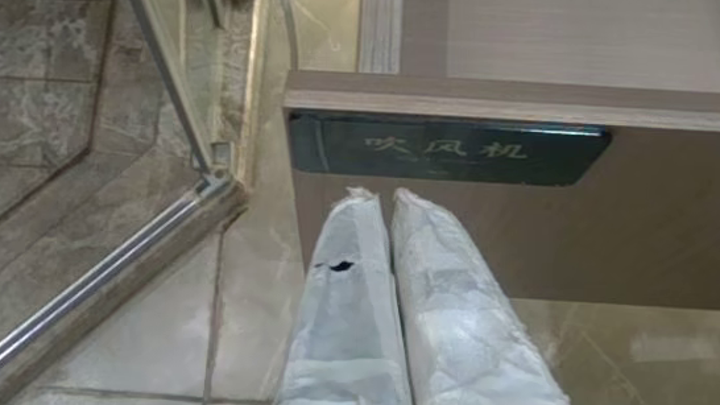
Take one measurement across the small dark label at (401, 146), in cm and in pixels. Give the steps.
Physical size ≈ 9.7 cm
Opposite edges: (289, 140), (597, 158)
Apparent size = sqrt((597 - 289)^2 + (158 - 140)^2) = 309 px
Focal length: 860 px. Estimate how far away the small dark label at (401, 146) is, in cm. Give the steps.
Depth = focal length * physical size / apparent size = 860 * 9.7 / 309 = 27.0 cm
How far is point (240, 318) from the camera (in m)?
0.62
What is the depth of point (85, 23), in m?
0.67
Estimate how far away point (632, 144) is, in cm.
26.0
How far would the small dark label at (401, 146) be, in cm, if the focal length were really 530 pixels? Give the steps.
Depth = focal length * physical size / apparent size = 530 * 9.7 / 309 = 16.6 cm
